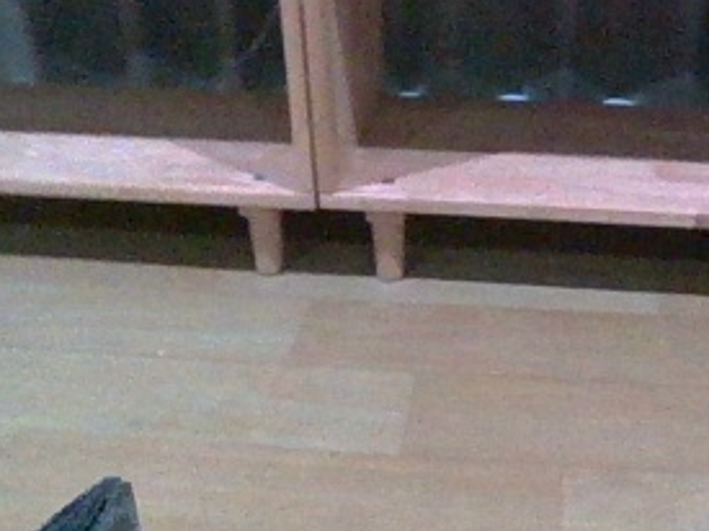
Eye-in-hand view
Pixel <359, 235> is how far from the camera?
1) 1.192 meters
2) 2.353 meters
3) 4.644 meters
1
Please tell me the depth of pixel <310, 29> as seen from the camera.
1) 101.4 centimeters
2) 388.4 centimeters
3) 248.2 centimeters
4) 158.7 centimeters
1
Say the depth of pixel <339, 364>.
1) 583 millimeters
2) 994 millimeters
2
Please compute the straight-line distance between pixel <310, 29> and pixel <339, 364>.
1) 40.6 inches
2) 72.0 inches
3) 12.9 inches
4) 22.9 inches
3
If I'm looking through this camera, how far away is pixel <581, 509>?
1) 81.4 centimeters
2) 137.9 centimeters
1
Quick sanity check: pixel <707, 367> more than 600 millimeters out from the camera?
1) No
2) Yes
2
